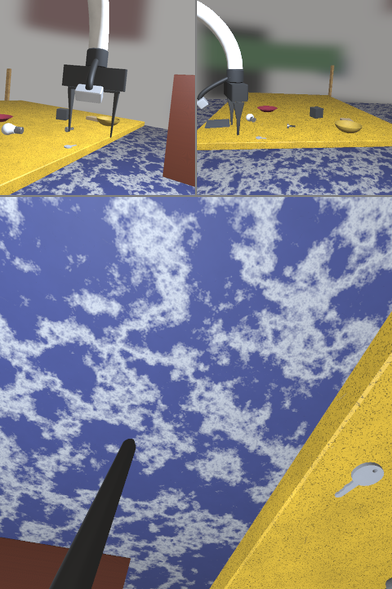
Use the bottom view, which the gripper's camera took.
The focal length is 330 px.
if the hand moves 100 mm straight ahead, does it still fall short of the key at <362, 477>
No.
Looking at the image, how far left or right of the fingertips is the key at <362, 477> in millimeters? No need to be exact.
Right 87 mm.
